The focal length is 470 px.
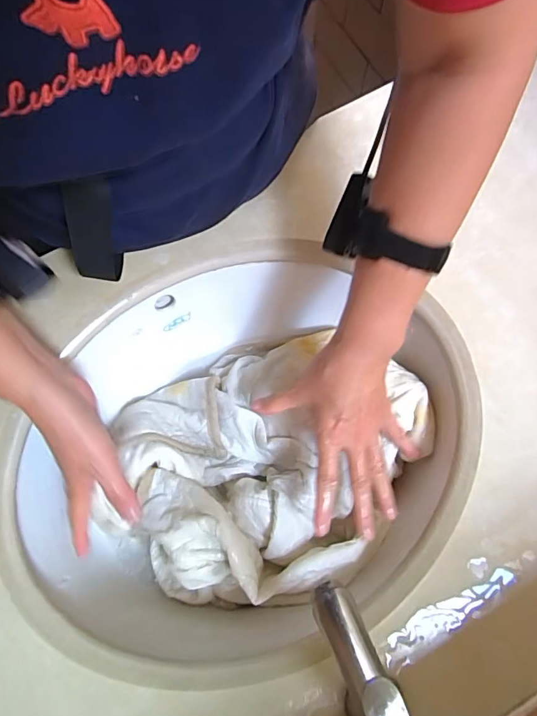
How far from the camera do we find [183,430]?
1.717ft

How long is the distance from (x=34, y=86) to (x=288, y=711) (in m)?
0.45

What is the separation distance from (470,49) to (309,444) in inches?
13.69

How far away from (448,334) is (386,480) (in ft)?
0.49

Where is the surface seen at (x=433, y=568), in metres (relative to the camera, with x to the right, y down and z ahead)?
(0.137, 0.175, 0.394)

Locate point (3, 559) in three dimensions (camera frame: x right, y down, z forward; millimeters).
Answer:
(-223, 170, 398)

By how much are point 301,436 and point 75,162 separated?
0.33 metres

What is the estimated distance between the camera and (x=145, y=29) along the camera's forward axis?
212mm

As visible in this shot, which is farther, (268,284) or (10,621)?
(268,284)

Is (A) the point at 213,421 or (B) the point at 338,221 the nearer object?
(B) the point at 338,221

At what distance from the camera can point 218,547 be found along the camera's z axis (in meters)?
0.46

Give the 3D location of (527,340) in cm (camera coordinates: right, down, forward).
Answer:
(24.0, -1.6, 44.1)

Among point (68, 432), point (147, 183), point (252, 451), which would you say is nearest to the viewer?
point (147, 183)

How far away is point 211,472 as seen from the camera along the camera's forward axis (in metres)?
0.51

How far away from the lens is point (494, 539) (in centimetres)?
40.0

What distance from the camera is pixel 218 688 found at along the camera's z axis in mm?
374

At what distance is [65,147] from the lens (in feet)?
0.84

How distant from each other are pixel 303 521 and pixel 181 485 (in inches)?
5.06

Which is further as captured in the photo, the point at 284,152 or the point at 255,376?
the point at 255,376

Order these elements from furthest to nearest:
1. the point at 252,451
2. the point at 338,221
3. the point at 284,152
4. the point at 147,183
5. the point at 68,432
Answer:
the point at 252,451 → the point at 284,152 → the point at 338,221 → the point at 68,432 → the point at 147,183

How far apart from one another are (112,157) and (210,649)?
1.491 feet

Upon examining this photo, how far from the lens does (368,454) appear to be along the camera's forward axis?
0.43 meters

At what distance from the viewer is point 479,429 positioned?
427 millimetres
